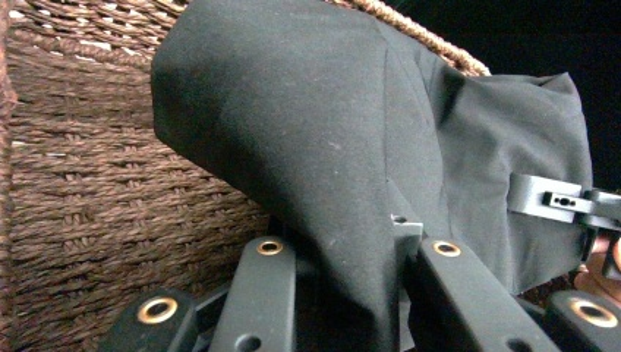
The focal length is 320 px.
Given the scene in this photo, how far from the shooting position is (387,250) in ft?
0.232

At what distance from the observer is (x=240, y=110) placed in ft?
0.256

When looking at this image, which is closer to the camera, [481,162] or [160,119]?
[160,119]

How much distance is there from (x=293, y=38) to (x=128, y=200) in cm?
15.0

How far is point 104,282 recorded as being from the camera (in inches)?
6.31

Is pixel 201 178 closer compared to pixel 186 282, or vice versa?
pixel 186 282

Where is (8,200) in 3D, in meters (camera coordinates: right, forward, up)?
(-0.142, 0.149, -0.011)

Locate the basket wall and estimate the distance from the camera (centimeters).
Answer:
(95, 182), 17.4 centimeters

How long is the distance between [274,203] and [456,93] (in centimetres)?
17.9

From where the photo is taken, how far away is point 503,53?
1.132 m

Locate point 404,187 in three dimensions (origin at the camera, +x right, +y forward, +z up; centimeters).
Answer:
(3.7, 12.4, -0.4)

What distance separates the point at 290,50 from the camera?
7.9 cm

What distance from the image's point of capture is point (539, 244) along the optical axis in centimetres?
21.1

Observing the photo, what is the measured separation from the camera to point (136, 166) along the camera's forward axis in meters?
0.191

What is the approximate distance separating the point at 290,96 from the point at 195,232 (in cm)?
15.0

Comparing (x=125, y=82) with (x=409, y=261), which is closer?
(x=409, y=261)

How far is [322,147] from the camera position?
73mm

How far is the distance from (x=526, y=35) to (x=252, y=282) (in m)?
1.352
